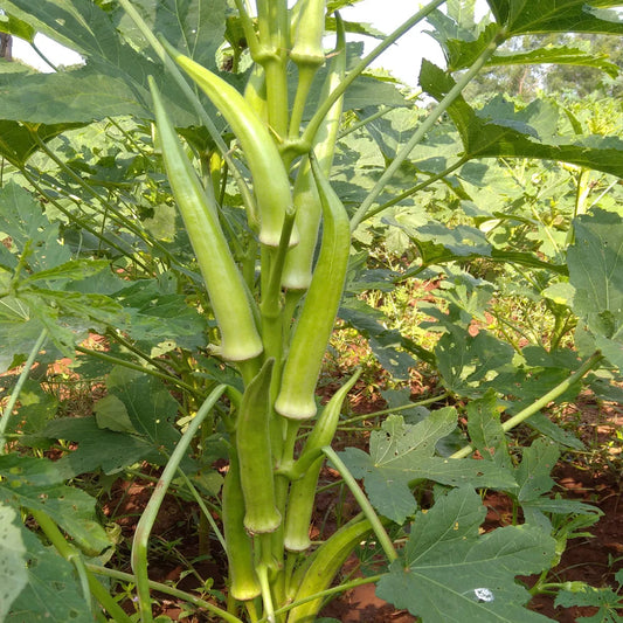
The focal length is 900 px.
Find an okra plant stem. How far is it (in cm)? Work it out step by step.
Pixel: (158, 502)
Endpoints: (142, 618), (221, 385)
Span in the image = sqrt((221 - 142)^2 + (618 - 385)^2) = 246 px
True span ≈ 11.5 cm
Distance = focal length * true span / span in the image = 900 * 11.5 / 246 = 42.1 cm
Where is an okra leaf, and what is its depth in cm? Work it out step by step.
Pixel: (465, 563)
Endpoints: (381, 577), (549, 561)
Span in the image = sqrt((549 - 381)^2 + (577 - 561)^2) = 169 px
True span ≈ 8.4 cm
Distance = focal length * true span / span in the image = 900 * 8.4 / 169 = 44.7 cm
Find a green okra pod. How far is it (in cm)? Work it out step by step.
Pixel: (208, 244)
Endpoints: (150, 78), (248, 357)
Span in the image = sqrt((248 - 150)^2 + (357 - 78)^2) = 296 px
True span ≈ 15.7 cm
Distance = focal length * true span / span in the image = 900 * 15.7 / 296 = 47.7 cm
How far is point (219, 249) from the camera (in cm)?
47.7
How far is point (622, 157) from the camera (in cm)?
51.9
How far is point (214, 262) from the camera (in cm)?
47.7
